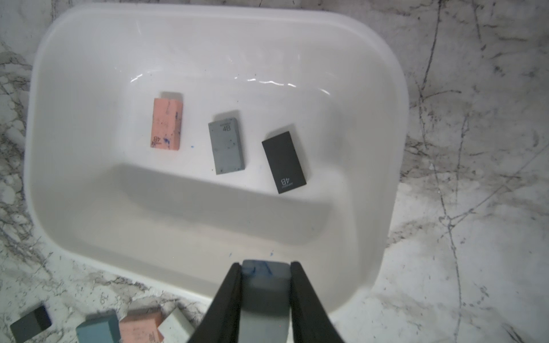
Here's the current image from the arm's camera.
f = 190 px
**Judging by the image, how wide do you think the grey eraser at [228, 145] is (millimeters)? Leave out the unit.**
26

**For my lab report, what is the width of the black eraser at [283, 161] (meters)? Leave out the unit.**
0.024

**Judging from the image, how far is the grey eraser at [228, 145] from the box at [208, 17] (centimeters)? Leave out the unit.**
8.5

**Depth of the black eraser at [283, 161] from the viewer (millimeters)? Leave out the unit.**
160

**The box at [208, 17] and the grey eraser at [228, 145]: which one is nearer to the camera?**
box

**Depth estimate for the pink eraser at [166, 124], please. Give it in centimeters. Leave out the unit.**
17.7

